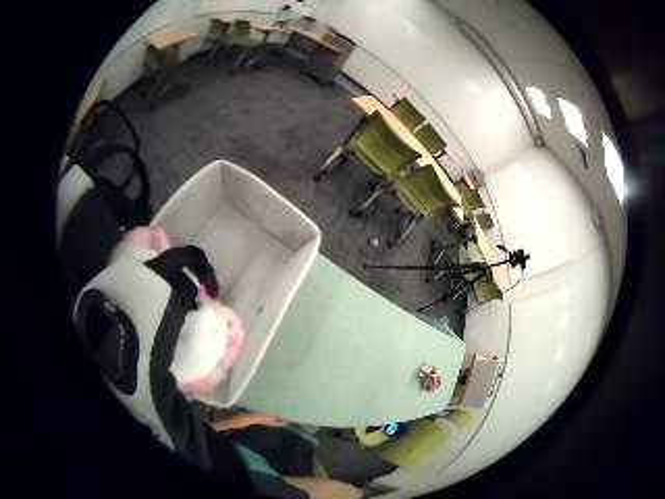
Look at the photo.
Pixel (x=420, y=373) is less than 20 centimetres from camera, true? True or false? False
